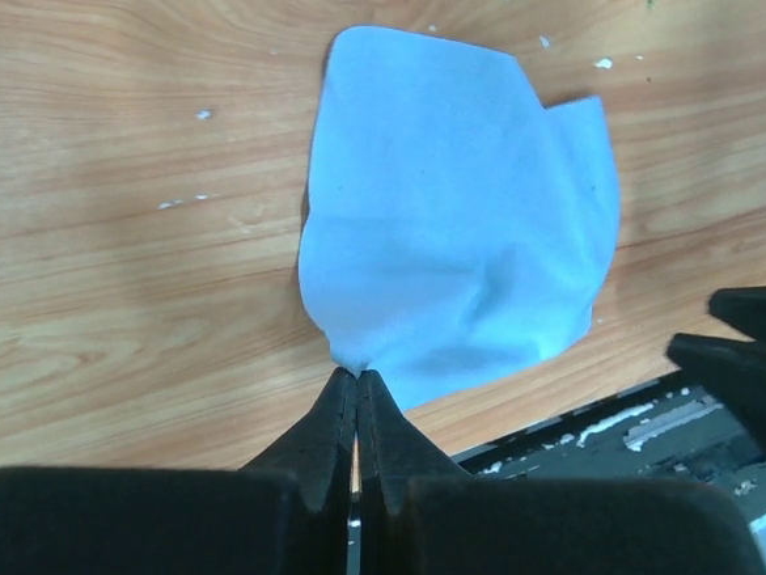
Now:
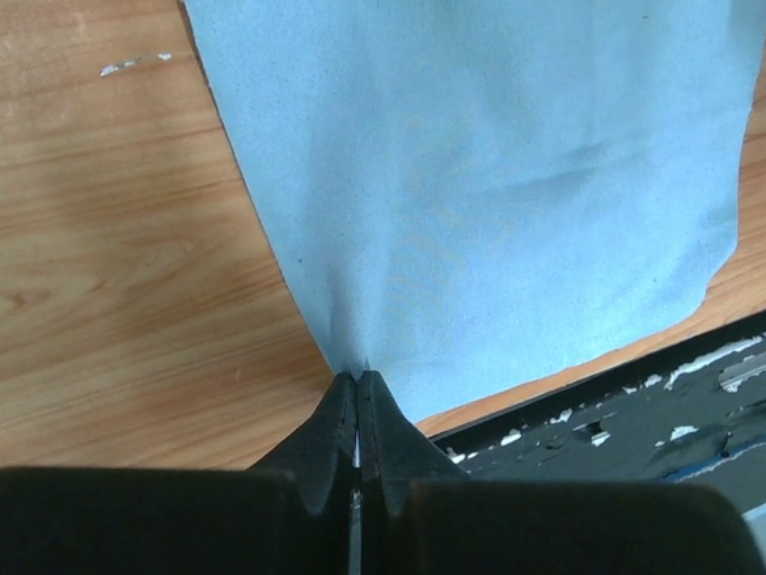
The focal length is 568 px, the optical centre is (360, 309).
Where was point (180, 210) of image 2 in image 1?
[202, 296]
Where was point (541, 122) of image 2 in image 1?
[455, 239]
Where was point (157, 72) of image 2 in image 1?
[195, 207]
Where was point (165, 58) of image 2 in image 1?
[202, 198]
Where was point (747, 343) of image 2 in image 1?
[641, 409]
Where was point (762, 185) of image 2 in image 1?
[632, 282]
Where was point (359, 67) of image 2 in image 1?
[327, 203]
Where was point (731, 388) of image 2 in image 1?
[635, 447]
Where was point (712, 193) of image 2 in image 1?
[589, 288]
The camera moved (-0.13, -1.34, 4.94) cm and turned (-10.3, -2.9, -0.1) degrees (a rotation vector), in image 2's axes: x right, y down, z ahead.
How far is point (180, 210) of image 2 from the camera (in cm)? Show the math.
In image 1: (202, 296)
Lens distortion: small
With the camera's turn undone = (202, 296) rotated by (10.3, 2.9, 0.1) degrees = (230, 193)
Shift in x = 230 - 180 = 50 px
Pixels from centre = 230 - 360 = -130 px
Depth = (focal length * move right - pixels from centre * move ahead) / shift = (568 * (-0.13) - (-130) * 4.94) / 50 = (-73.84 - (-642.2)) / 50 = 568.36 / 50 = 11.4 cm
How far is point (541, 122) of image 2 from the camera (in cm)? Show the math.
In image 1: (455, 239)
Lens distortion: small
With the camera's turn undone = (455, 239) rotated by (10.3, 2.9, 0.1) degrees = (490, 131)
Shift in x = 490 - 541 = -51 px
Pixels from centre = 490 - 360 = 130 px
Depth = (focal length * move right - pixels from centre * move ahead) / shift = (568 * (-0.13) - 130 * 4.94) / (-51) = (-73.84 - 642.2) / (-51) = -716.04 / (-51) = 14.0 cm
